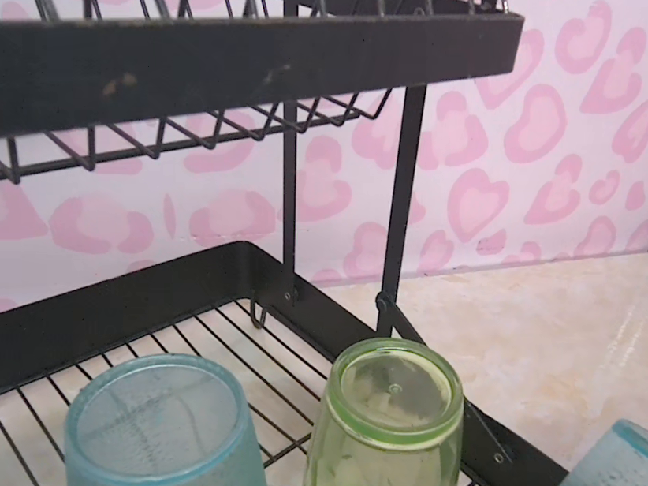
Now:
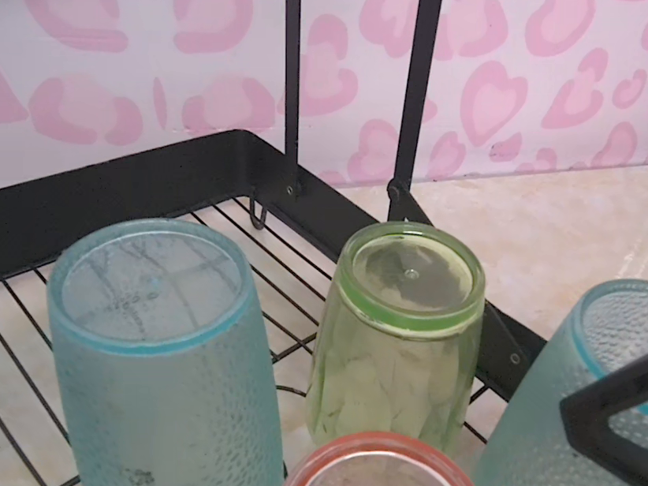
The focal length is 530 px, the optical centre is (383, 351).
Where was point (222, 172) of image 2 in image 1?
[225, 279]
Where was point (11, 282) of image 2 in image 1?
[24, 389]
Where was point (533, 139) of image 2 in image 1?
[517, 234]
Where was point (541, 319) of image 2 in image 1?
[527, 410]
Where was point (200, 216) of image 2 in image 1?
[204, 320]
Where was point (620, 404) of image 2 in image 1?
moved
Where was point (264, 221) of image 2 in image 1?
[263, 322]
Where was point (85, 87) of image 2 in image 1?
[102, 204]
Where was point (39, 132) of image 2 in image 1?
[58, 245]
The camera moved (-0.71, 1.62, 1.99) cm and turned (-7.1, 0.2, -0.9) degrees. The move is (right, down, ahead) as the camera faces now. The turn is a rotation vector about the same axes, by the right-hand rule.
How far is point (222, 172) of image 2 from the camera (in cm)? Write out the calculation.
Same point in image 1: (225, 279)
Lens distortion: small, but non-square pixels can throw off triangulation
Estimated depth ≈ 38.8 cm
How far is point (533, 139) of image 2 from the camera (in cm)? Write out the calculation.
Same point in image 1: (517, 234)
Lens distortion: small, but non-square pixels can throw off triangulation
Estimated depth ≈ 56.7 cm
